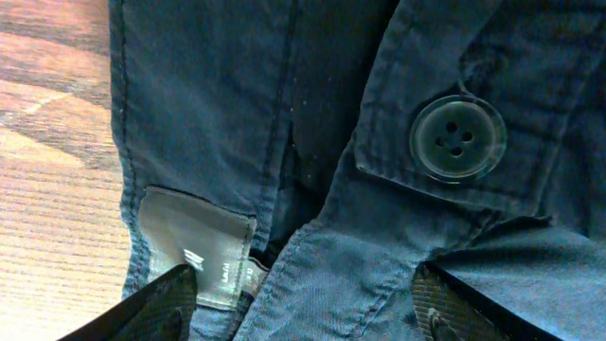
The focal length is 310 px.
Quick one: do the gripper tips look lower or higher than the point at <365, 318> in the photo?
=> The gripper tips are higher in the photo.
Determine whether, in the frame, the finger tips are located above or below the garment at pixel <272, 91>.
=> In the frame, the finger tips are below the garment at pixel <272, 91>.
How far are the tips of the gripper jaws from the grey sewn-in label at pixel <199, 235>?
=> Something like 3.4 cm.
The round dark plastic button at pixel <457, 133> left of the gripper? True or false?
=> False.
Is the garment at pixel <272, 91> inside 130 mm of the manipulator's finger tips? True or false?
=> True.
